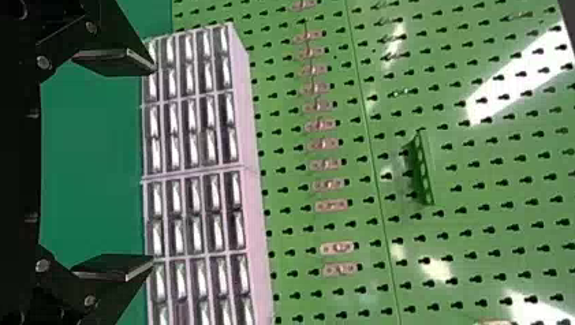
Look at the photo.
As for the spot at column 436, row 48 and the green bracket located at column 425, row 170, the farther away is the spot at column 436, row 48.
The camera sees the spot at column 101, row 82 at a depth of 54.4 centimetres.
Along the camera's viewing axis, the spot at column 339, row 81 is 75.4 centimetres out.
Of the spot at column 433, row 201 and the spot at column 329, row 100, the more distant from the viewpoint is the spot at column 329, row 100.
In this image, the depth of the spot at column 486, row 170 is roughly 66.6 centimetres.
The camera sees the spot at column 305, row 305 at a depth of 67.5 centimetres.
